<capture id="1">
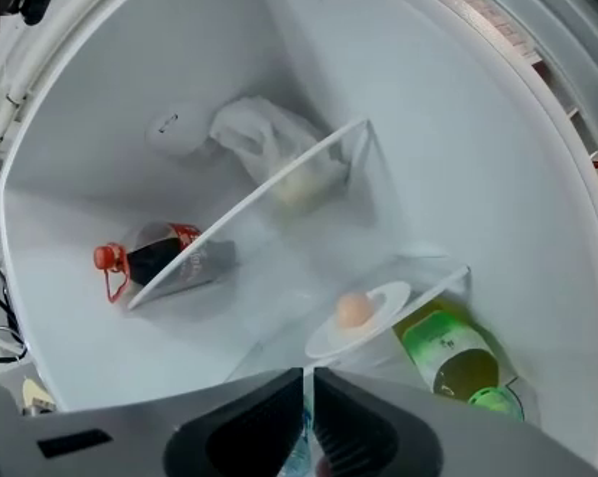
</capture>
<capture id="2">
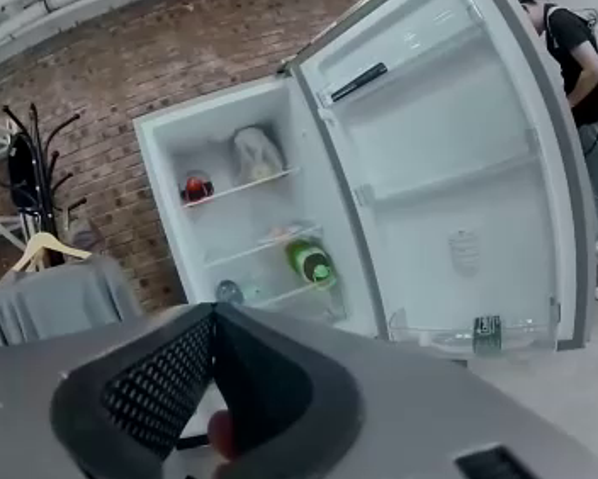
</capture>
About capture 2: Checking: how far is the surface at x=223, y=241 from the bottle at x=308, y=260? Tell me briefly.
Somewhere around 398 mm.
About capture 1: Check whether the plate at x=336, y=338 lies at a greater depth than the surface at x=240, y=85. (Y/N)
N
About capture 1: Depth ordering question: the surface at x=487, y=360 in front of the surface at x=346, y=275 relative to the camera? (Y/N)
Y
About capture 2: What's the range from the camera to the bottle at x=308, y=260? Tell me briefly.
837 mm.
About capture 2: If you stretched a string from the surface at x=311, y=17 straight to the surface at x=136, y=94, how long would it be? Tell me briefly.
Roughly 1108 mm in a straight line.
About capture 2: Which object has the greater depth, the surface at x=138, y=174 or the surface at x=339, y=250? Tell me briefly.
The surface at x=138, y=174 is farther.
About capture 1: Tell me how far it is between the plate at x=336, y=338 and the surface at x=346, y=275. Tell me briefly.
Best guess: 267 mm.
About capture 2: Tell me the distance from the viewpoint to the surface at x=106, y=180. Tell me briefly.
Approximately 970 mm.
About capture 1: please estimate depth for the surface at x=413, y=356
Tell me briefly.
About 235 mm.
